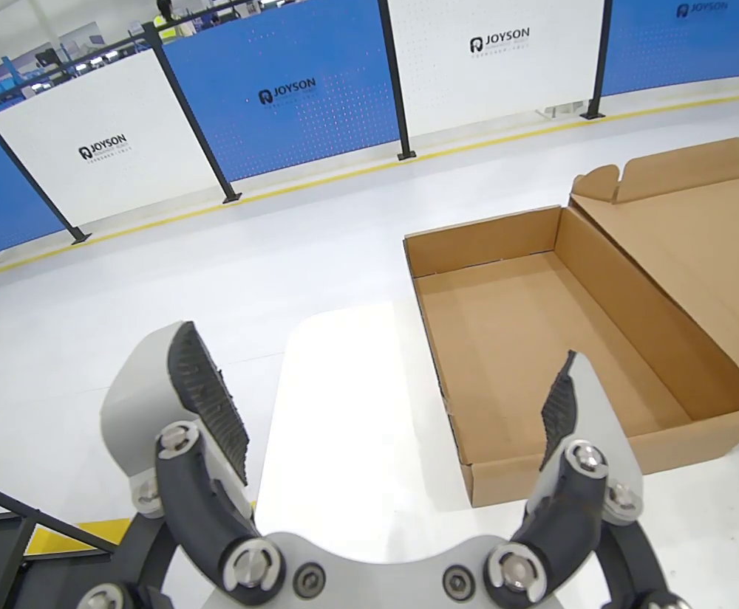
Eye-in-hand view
Operator: Could you estimate how far the cardboard box at pixel (548,338) is from the camera?
Robot: ~0.38 m.
Operator: Let me know the depth of pixel (281,148).
Robot: ~2.86 m.
Operator: What is the direct line distance between pixel (29,116) and the cardboard box at pixel (548,338)?
Robot: ~3.46 m.
Operator: I want to know how far pixel (101,218) is from the camera.
Robot: ~2.84 m.
Operator: What's the z-distance of pixel (570,136) from the camera?
Robot: ~2.50 m.
Operator: How far into the scene is pixel (207,127), counting from the camera?
Robot: ~2.67 m.
